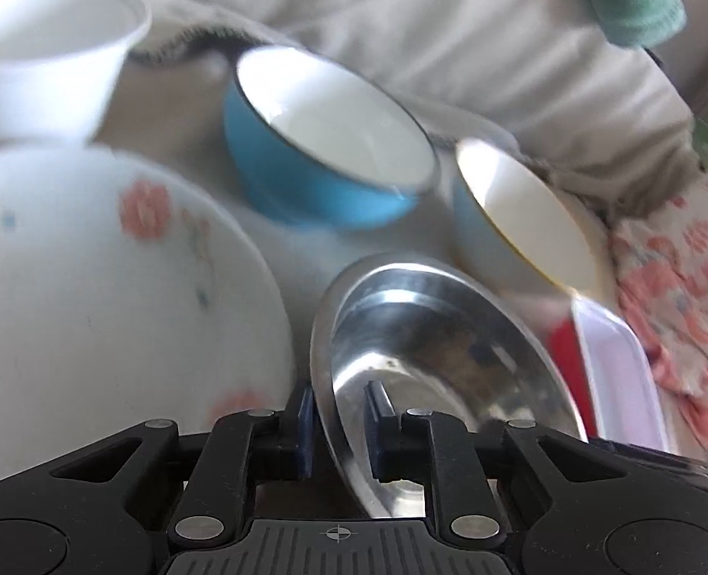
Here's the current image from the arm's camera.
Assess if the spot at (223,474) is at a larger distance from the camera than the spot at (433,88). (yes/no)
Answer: no
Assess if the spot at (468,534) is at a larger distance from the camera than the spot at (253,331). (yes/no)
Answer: no
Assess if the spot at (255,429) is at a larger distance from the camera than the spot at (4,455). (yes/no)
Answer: no
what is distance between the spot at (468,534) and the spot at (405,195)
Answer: 206 mm
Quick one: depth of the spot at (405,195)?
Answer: 247 mm
